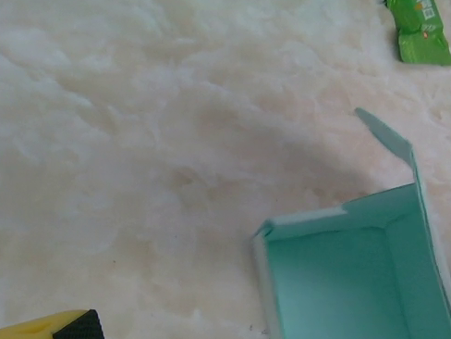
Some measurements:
Which side of the photo is the green packet at x=411, y=5 on, right or left? Format: JSON
=> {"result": "right"}
If something struck the box at x=359, y=297 on its right as seen in the photo, would the box at x=359, y=297 move toward the middle or the edge of the frame? Format: JSON
=> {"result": "the middle"}
